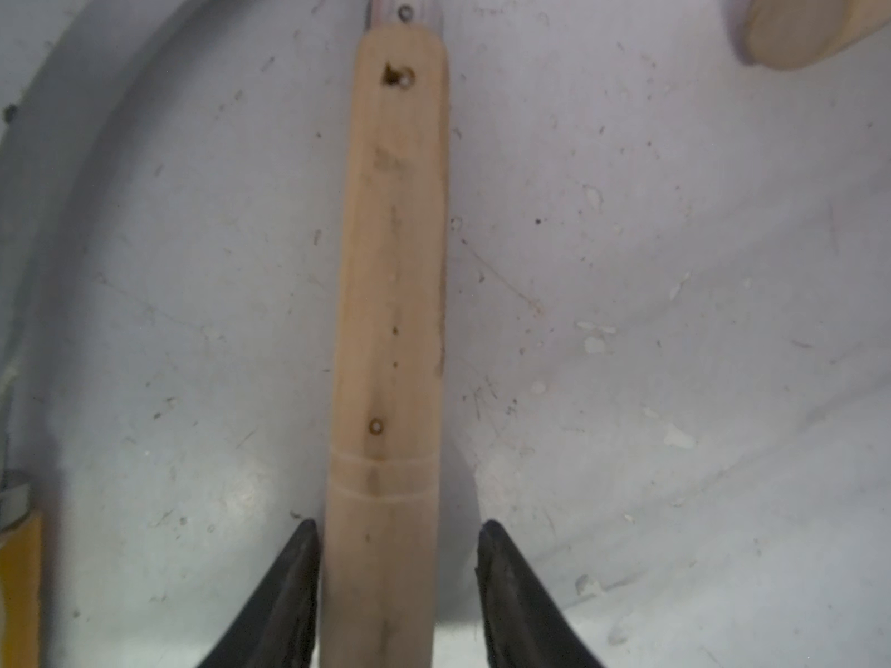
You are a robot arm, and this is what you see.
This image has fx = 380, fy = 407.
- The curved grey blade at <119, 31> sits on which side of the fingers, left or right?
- Left.
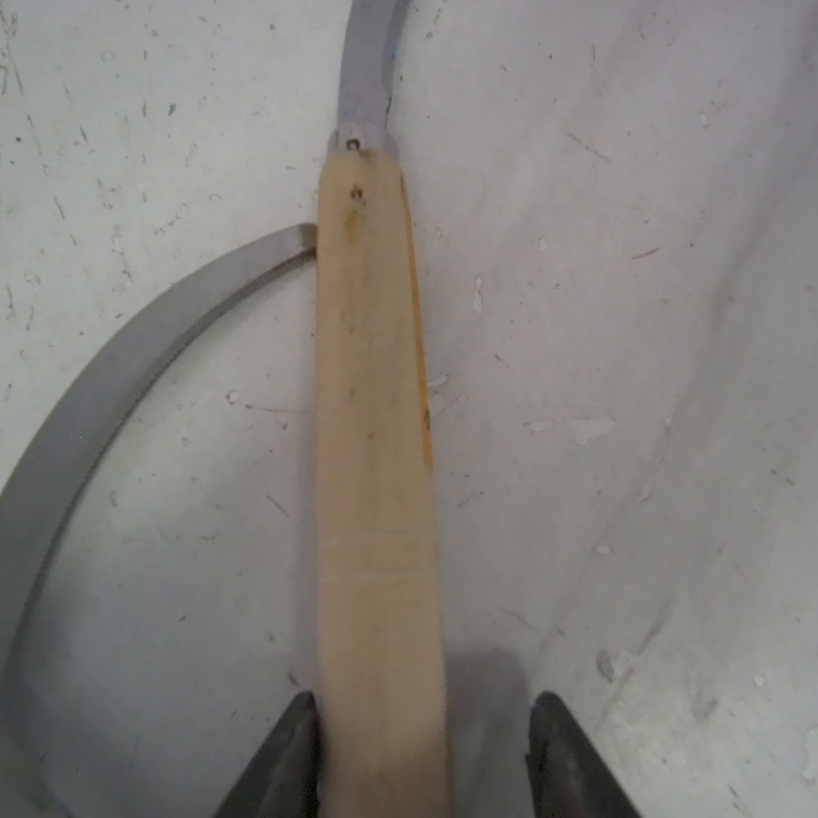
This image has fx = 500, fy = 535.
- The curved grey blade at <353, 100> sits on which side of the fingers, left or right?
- Left.
